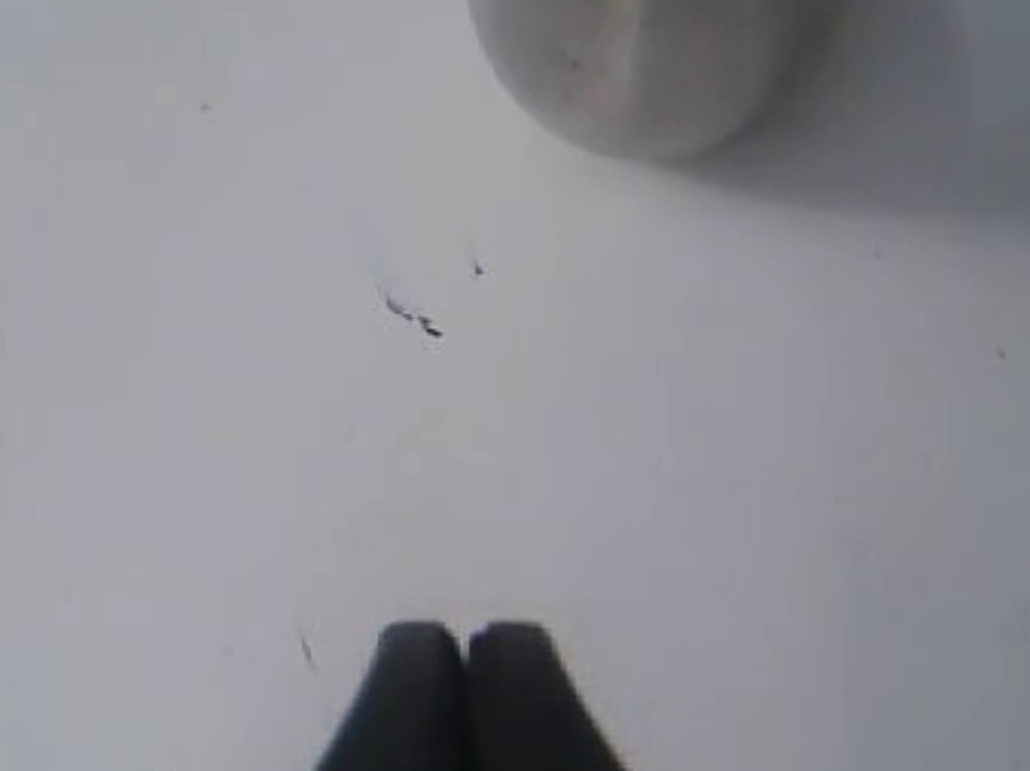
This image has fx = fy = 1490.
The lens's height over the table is eleven inches.
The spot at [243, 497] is zero inches above the table.
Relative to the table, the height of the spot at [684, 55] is two inches.
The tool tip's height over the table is six inches.
